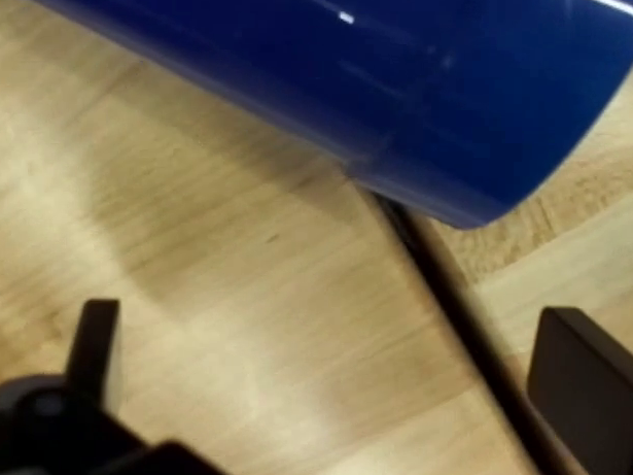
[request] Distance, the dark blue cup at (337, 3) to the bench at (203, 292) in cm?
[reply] 11.5
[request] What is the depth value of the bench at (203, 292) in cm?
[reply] 22.4
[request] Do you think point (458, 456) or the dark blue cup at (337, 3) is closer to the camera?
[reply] dark blue cup at (337, 3)
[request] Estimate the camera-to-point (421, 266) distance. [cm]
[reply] 23.9
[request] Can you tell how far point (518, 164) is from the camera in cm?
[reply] 14.4
